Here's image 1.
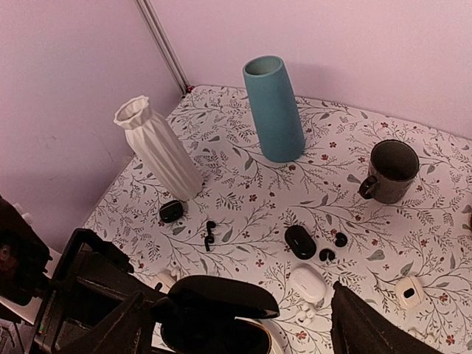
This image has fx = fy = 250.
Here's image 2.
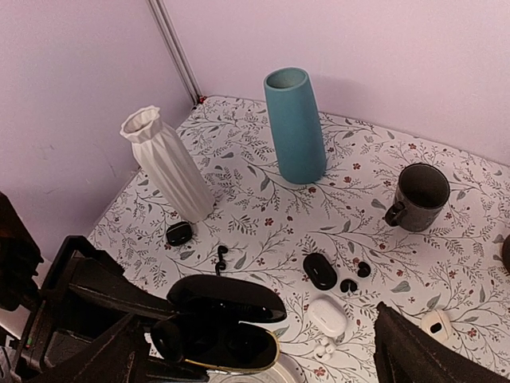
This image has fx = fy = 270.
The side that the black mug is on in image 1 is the right.
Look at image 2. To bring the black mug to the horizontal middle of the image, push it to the left.
